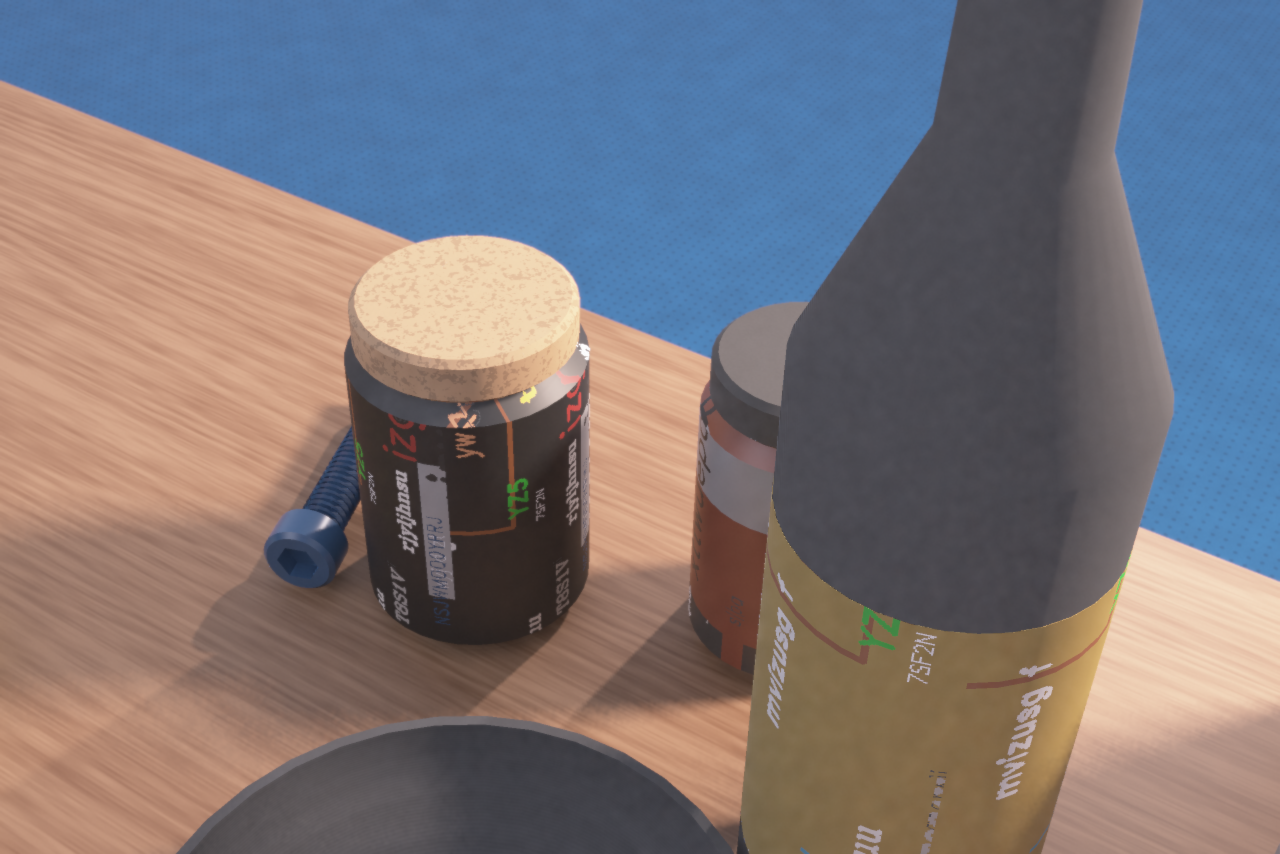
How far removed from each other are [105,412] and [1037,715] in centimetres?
39.0

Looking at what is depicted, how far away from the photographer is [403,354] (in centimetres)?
43.4

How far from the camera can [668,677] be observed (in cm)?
49.6

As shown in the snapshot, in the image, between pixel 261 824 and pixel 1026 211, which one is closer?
pixel 1026 211

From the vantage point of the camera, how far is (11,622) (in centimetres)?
50.8

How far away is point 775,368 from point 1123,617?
6.48 inches

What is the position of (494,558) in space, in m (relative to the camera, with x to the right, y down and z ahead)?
(-0.044, 0.039, 0.474)

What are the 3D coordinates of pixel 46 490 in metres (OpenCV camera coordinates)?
(-0.209, 0.022, 0.557)

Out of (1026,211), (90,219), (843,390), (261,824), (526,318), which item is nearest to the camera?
(1026,211)

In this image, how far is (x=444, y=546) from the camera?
1.543 ft

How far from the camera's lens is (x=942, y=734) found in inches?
12.87

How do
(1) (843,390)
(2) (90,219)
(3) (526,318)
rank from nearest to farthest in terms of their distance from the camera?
(1) (843,390), (3) (526,318), (2) (90,219)

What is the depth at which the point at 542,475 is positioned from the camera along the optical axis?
463 millimetres

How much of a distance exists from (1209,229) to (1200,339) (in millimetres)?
303

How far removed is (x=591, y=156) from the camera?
2570 millimetres

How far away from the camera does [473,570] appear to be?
0.48 metres

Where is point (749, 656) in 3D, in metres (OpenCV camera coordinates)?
(0.034, 0.070, 0.485)

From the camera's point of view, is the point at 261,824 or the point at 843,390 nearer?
the point at 843,390

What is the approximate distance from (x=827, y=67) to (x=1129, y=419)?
2634 mm

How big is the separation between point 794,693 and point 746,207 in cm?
215.5

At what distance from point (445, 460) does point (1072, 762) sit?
207 mm

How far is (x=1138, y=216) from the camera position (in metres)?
2.46

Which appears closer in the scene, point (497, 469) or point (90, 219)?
point (497, 469)
